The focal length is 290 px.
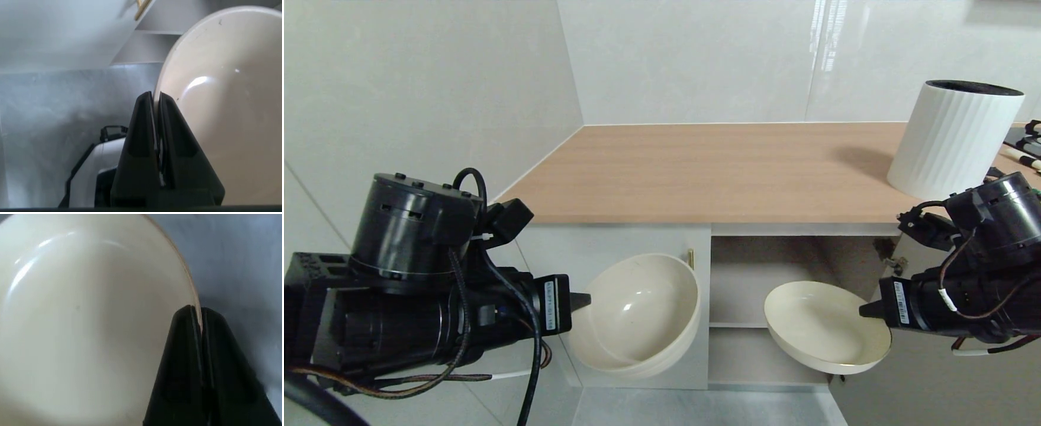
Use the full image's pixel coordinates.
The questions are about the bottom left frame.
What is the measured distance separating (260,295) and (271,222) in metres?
0.217

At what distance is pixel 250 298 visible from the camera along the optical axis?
841mm

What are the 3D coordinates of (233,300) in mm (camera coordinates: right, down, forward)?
(289, -61, 865)

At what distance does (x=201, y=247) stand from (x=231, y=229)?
10.5cm

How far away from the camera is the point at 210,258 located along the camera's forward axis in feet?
2.909

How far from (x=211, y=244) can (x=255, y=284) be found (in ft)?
0.616

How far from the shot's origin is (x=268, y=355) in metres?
0.831

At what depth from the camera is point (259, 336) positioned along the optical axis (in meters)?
0.838

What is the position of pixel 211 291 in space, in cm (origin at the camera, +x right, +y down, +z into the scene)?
(22.6, -9.2, 89.2)

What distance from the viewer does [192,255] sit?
909mm

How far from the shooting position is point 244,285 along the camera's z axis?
84.6 centimetres

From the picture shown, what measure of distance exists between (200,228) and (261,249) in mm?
202

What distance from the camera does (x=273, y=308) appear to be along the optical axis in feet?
2.672

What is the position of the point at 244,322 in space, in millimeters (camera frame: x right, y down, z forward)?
(322, 8, 854)

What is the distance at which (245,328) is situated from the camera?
85.5 cm

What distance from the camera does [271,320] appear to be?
81.9 centimetres
